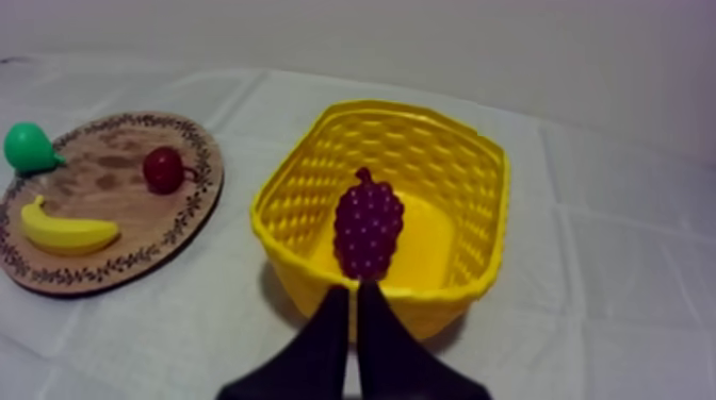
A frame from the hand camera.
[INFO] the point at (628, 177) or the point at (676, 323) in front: the point at (676, 323)
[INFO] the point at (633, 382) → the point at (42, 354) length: 55 cm
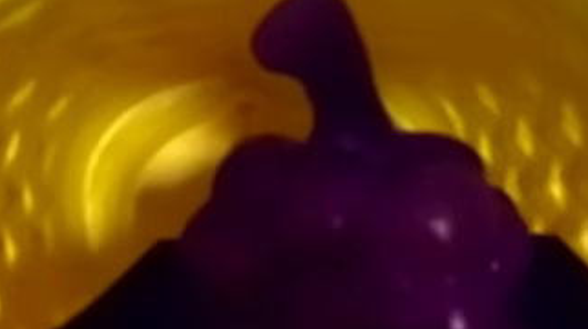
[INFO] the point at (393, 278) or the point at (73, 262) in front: the point at (393, 278)
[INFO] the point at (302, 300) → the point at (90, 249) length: 15 cm
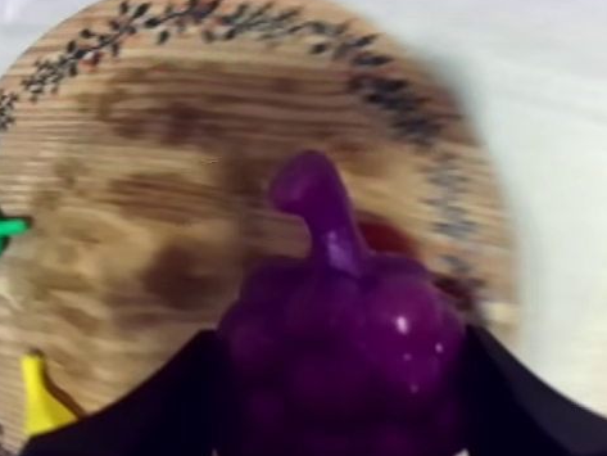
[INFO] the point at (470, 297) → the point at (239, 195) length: 11 cm
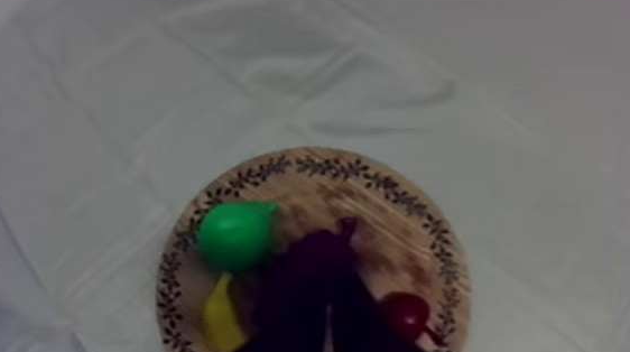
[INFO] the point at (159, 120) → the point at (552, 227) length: 47 cm
